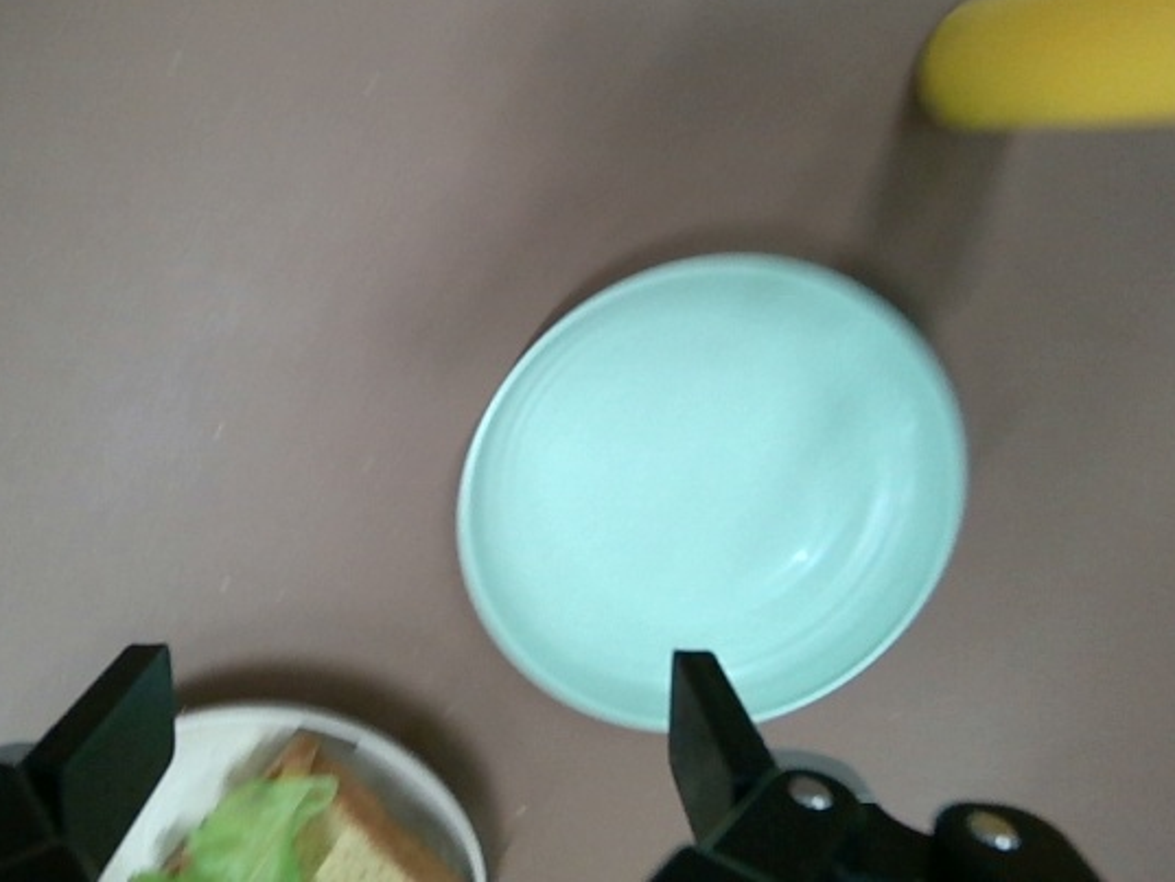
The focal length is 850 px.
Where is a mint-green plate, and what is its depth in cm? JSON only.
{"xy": [716, 465], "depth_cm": 34.7}
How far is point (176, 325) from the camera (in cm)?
33.3
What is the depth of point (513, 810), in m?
0.396
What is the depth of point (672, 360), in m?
0.334
